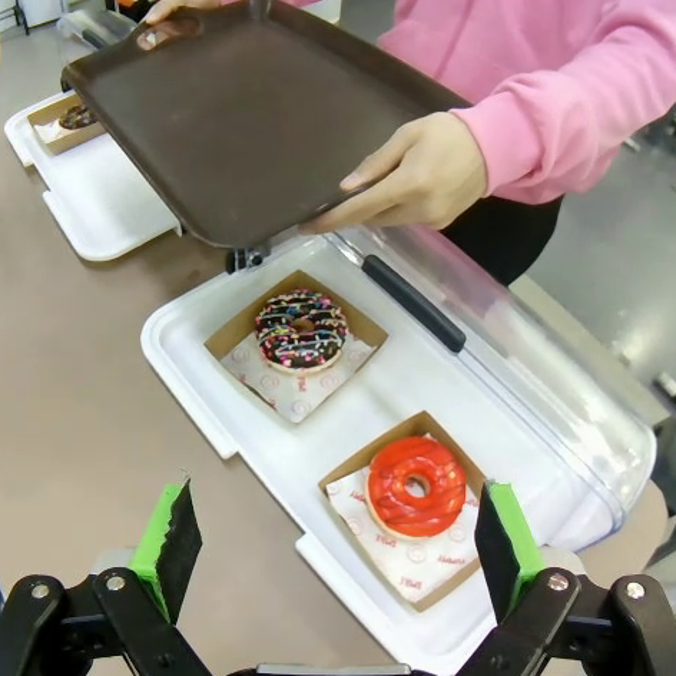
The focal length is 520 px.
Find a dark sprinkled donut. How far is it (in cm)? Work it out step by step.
Pixel: (301, 327)
Endpoints: (257, 339), (346, 321)
Apparent size = √((346 − 257)² + (339 − 321)²) = 91 px
Physical size ≈ 9.1 cm
Distance from the camera = focal length × physical size / apparent size = 520 × 9.1 / 91 = 52.0 cm
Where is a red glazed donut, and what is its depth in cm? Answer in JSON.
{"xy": [416, 459], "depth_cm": 45.2}
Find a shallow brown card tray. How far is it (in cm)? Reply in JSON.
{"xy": [247, 115], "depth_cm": 47.1}
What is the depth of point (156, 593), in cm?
9.6
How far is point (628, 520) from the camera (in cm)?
47.3
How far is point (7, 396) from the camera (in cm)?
49.0
